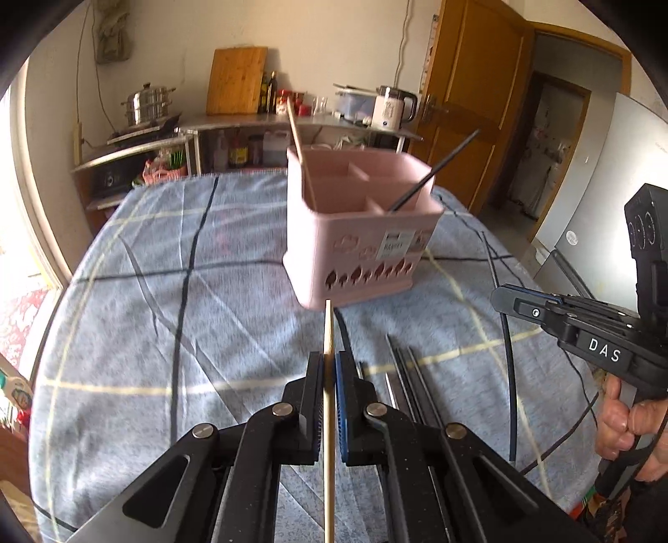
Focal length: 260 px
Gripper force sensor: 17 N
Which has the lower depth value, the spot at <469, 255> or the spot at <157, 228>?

Comparing how far the spot at <469, 255> and the spot at <157, 228> are from the camera, the nearer is the spot at <157, 228>.

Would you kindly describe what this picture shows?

A gripper holds a thin light-coloured stick over a cloth-covered table with a pink divided container and several dark sticks, while a hand holds another gripper device on the right and a kitchen counter stands behind.

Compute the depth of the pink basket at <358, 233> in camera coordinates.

Seen from the camera, the pink basket at <358, 233> lies at a depth of 21.8cm.

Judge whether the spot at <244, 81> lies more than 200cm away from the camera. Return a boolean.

False

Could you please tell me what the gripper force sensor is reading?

It reads 17 N.

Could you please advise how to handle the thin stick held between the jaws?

Grip it gently to avoid snapping it.

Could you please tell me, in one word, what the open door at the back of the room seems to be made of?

Wood

